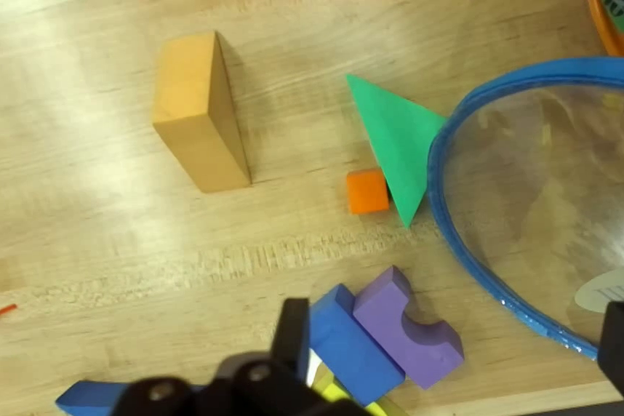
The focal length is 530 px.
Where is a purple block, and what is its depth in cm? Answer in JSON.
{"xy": [402, 337], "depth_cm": 36.0}
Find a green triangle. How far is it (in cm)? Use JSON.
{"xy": [398, 142], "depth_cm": 32.7}
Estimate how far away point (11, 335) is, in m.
0.432
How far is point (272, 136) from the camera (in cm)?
37.0
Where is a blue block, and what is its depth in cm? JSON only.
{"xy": [358, 353], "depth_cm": 36.4}
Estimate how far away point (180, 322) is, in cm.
41.8
